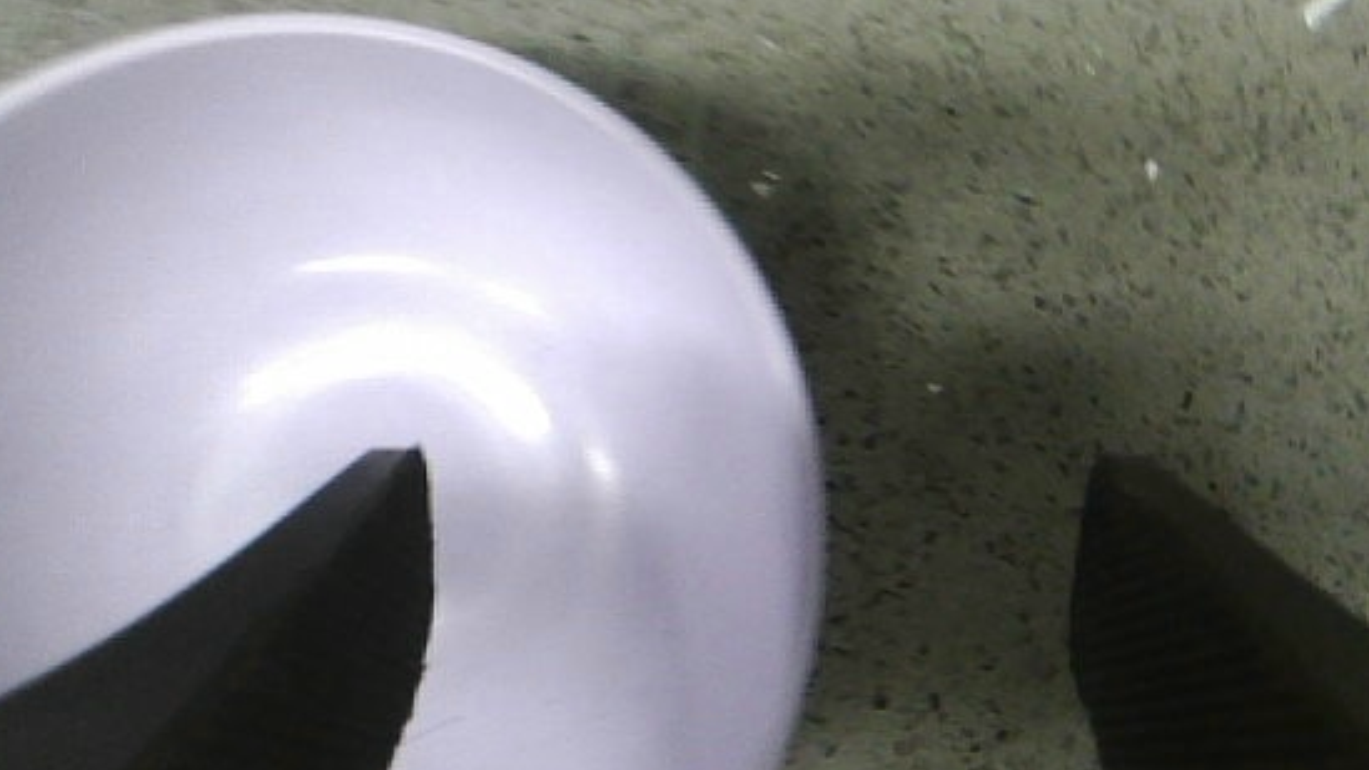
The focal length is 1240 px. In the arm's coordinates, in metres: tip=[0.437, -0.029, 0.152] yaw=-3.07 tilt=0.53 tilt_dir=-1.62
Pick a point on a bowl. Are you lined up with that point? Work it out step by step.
Bowl: pixel (280, 247)
Where the gripper would land: (731, 510)
Offset right in the picture ≈ -0.069 m
Offset up in the picture ≈ 0.037 m
Picture right, in the arm's axes = (cos(yaw), sin(yaw)) = (cos(-3.07), sin(-3.07)) = (-0.997, -0.072)
Picture up, in the arm's axes = (-sin(yaw), cos(yaw)) = (0.072, -0.997)
Move = offset right * picture right + offset up * picture up = -0.069 * (-0.997, -0.072) + 0.037 * (0.072, -0.997) = (0.071, -0.032) m
Target = tip + move = (0.437, -0.029) + (0.071, -0.032) = (0.508, -0.061) m
Distance to move = sqrt(0.071^2 + (-0.032)^2) = 0.078 m
Lined up (within 0.02 m)? 0.078 >= 0.02, so no
